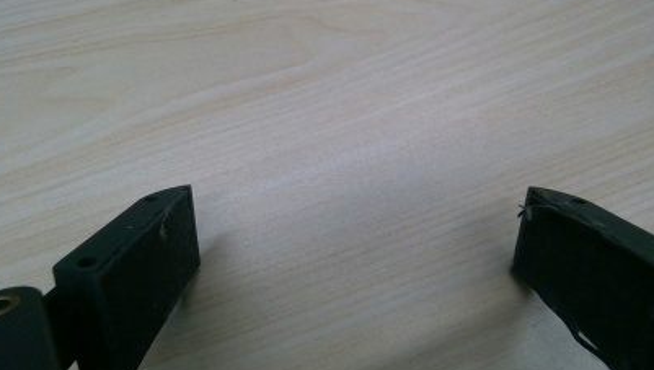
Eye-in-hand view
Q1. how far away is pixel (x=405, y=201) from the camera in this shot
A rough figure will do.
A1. around 107 millimetres

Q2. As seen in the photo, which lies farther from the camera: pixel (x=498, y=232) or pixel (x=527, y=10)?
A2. pixel (x=527, y=10)

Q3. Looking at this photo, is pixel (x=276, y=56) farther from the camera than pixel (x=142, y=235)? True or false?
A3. true

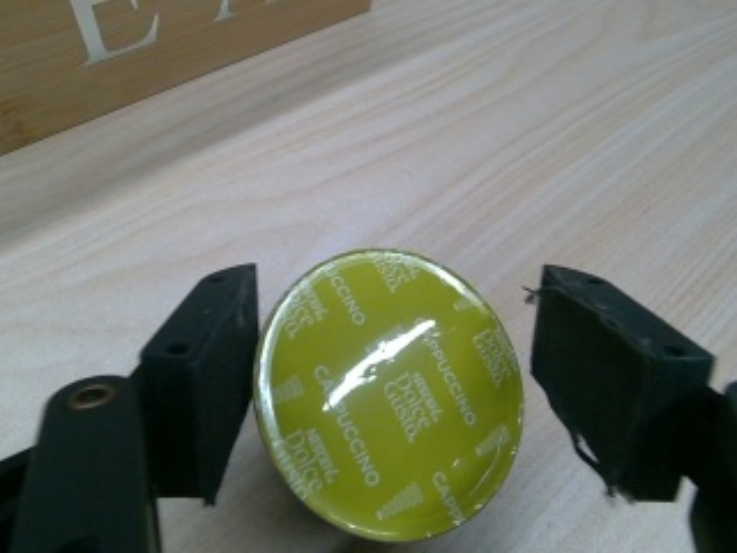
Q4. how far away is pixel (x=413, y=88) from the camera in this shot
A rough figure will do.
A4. around 199 millimetres

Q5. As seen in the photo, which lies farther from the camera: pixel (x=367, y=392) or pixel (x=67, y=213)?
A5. pixel (x=67, y=213)

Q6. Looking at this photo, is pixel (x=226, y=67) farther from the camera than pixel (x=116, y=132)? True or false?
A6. true

